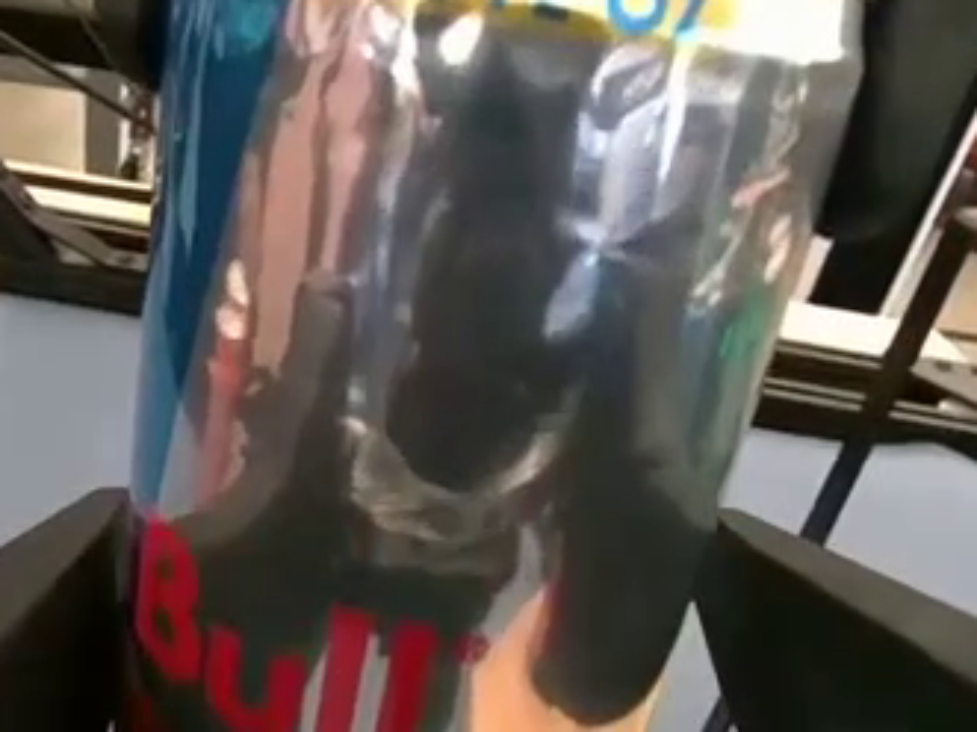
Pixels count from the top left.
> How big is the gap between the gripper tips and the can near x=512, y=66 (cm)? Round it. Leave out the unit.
6
